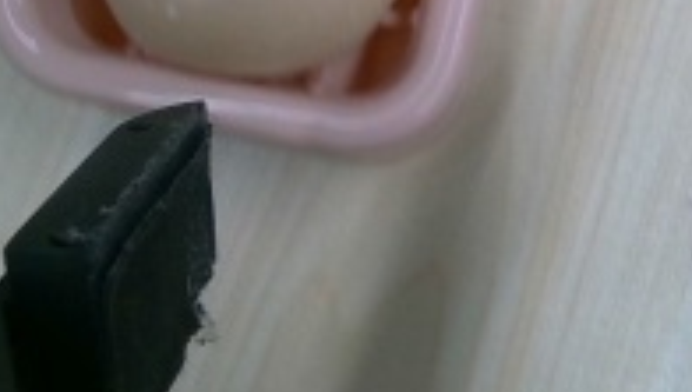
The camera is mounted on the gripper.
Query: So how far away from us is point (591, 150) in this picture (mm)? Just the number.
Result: 153
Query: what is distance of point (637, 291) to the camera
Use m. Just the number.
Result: 0.153
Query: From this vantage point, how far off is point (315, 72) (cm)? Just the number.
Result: 13.2
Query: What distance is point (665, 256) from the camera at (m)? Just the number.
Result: 0.152
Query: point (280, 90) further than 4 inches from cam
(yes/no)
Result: Yes.
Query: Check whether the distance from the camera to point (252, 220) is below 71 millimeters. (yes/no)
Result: No.
